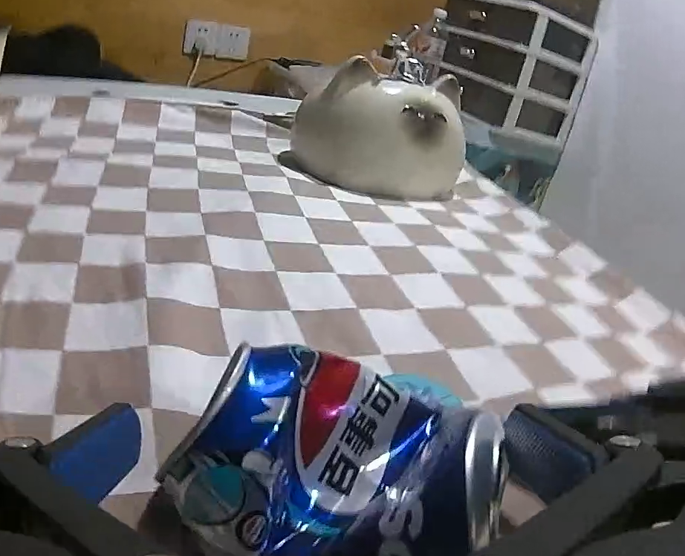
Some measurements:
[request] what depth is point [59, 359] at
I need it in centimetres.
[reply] 21.2
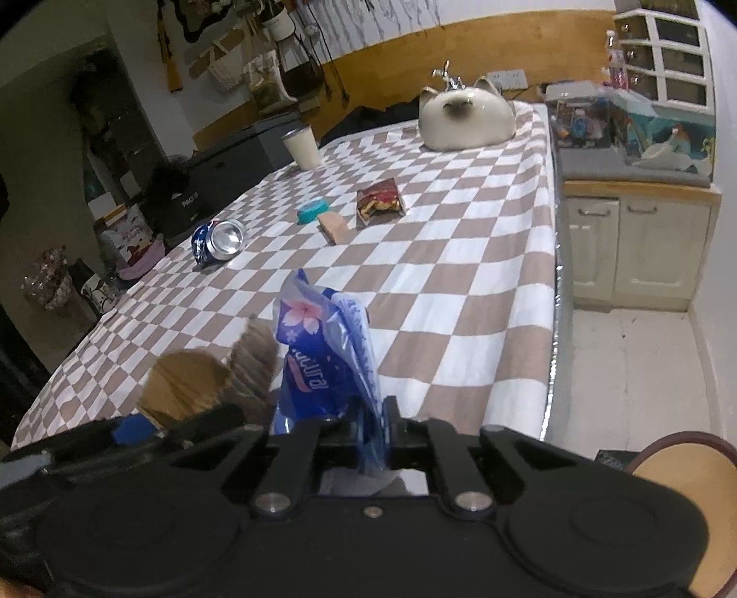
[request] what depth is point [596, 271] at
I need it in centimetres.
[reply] 99.8
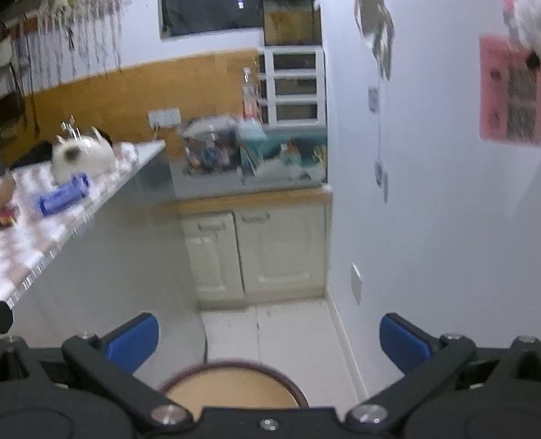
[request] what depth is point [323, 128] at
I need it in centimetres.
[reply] 122.5
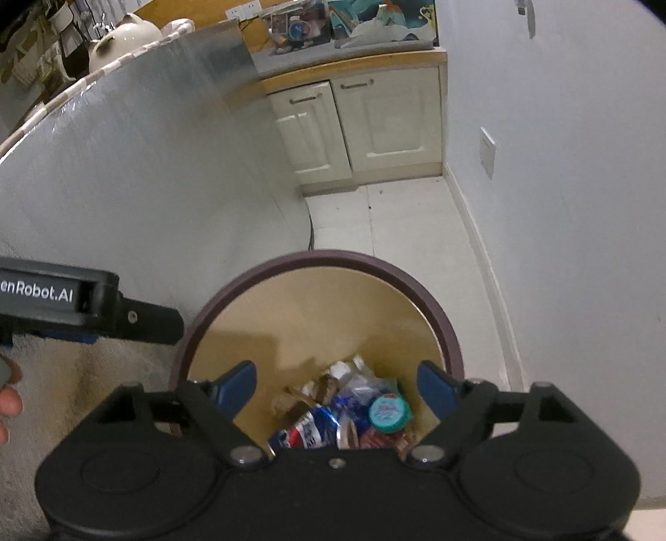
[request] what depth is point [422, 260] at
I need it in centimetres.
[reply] 91.1
